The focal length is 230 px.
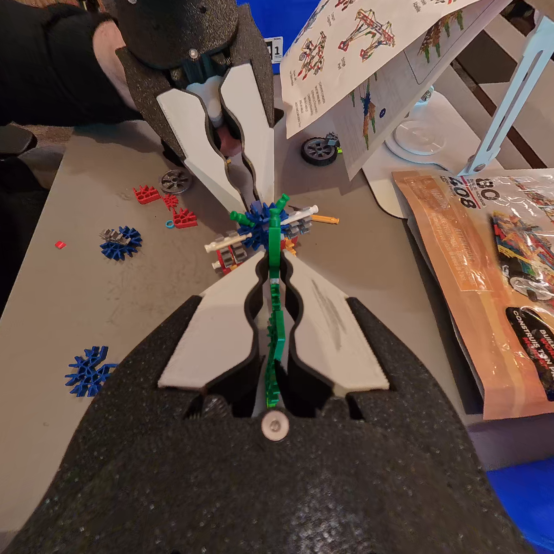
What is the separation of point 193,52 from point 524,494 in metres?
0.31

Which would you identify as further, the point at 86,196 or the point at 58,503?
the point at 86,196

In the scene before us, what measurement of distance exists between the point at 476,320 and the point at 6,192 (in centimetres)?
54.3

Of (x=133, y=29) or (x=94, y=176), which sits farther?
(x=94, y=176)

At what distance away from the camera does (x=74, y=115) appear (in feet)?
0.92

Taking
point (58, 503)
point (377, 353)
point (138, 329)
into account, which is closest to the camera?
point (58, 503)

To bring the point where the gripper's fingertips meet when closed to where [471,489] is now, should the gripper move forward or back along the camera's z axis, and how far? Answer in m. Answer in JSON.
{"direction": "back", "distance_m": 0.107}

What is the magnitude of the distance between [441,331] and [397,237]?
0.10m

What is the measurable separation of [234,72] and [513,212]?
0.31 meters

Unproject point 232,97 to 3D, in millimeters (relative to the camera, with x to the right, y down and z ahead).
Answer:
(-29, -118, 153)

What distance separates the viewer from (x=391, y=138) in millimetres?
299

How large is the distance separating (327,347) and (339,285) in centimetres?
15.6

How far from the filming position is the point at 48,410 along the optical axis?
17.8 centimetres

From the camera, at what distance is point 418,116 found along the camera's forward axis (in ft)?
1.05

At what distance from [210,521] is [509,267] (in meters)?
0.29

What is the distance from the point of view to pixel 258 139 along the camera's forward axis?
6.20 inches

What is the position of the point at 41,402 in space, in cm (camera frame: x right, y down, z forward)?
(-18.2, 9.7, 18.0)

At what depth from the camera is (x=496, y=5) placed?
12.8 centimetres

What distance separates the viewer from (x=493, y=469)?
0.16m

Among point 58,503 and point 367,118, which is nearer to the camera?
point 58,503

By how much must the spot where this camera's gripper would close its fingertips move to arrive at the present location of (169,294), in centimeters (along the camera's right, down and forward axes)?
(-10.2, 3.1, 6.6)

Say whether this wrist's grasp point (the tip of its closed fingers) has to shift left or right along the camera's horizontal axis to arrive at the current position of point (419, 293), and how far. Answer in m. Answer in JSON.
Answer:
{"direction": "right", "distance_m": 0.134}

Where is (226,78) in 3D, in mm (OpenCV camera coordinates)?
(-33, -129, 151)

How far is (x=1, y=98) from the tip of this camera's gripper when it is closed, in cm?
37.4

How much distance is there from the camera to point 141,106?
0.15 metres

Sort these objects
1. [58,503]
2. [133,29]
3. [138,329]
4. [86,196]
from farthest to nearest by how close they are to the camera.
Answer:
[86,196]
[138,329]
[133,29]
[58,503]

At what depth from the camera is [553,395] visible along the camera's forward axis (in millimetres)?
166
